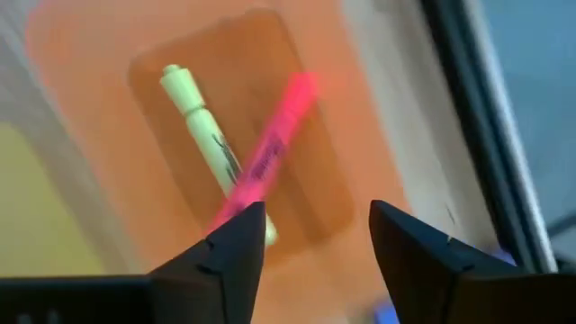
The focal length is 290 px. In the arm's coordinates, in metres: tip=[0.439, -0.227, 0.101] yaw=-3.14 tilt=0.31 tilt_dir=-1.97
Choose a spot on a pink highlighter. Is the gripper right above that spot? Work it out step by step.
Pink highlighter: at (258, 175)
Going straight down, the gripper lands at: (290, 179)
Error right in the picture ≈ -0.022 m
Error up in the picture ≈ 0.006 m
Picture right, in the arm's axes = (cos(yaw), sin(yaw)) = (cos(-3.14), sin(-3.14)) = (-1.000, -0.002)
Picture up, in the arm's axes = (-sin(yaw), cos(yaw)) = (0.002, -1.000)
Move = error right × picture right + error up × picture up = -0.022 × (-1.000, -0.002) + 0.006 × (0.002, -1.000) = (0.022, -0.006) m
New position = tip + move = (0.439, -0.227) + (0.022, -0.006) = (0.461, -0.233) m
Length of the move = √(0.022² + (-0.006)²) = 0.023 m
Lined up (within 0.02 m)? 0.023 ≥ 0.02, so no
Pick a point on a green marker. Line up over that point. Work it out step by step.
Green marker: at (176, 81)
Going straight down, the gripper lands at: (290, 179)
Error right in the picture ≈ -0.068 m
Error up in the picture ≈ 0.060 m
Picture right, in the arm's axes = (cos(yaw), sin(yaw)) = (cos(-3.14), sin(-3.14)) = (-1.000, -0.002)
Picture up, in the arm's axes = (-sin(yaw), cos(yaw)) = (0.002, -1.000)
Move = error right × picture right + error up × picture up = -0.068 × (-1.000, -0.002) + 0.060 × (0.002, -1.000) = (0.068, -0.060) m
New position = tip + move = (0.439, -0.227) + (0.068, -0.060) = (0.507, -0.287) m
Length of the move = √(0.068² + (-0.060)²) = 0.091 m
Lined up before moving (within 0.02 m)? 0.091 ≥ 0.02, so no
